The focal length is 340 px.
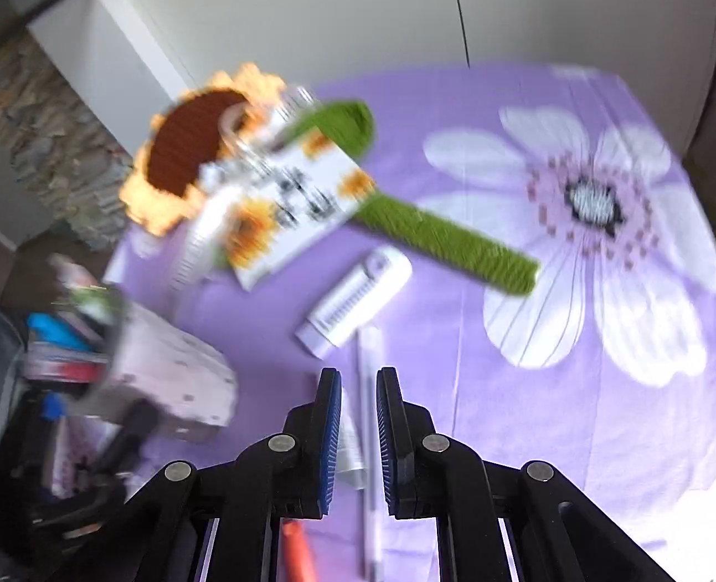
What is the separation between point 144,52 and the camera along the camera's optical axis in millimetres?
422

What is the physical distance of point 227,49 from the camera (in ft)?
1.576

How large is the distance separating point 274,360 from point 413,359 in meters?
0.087

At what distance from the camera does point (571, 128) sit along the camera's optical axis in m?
0.227

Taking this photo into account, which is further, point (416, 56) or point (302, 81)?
point (302, 81)

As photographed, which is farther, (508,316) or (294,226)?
(294,226)

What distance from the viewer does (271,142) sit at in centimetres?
25.5

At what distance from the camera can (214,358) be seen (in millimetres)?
199

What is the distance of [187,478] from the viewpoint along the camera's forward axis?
0.195ft

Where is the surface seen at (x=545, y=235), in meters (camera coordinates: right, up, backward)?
(0.119, 0.035, -0.193)

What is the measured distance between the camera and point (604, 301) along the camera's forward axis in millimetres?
162

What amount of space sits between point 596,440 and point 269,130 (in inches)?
12.20

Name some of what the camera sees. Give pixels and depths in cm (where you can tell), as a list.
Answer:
- clear white pen (370, 454)
- white correction tape (357, 292): 19.7 cm
- orange pen (303, 570): 13.5 cm
- sunflower card (281, 199): 23.1 cm
- green stem (447, 238): 18.9 cm

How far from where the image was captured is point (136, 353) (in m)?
0.133

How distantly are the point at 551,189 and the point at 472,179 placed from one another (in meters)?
0.059

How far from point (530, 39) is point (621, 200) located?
41.8cm

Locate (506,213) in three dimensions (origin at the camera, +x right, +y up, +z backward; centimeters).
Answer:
(9.9, 5.1, -20.8)

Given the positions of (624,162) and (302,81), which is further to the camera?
(302,81)
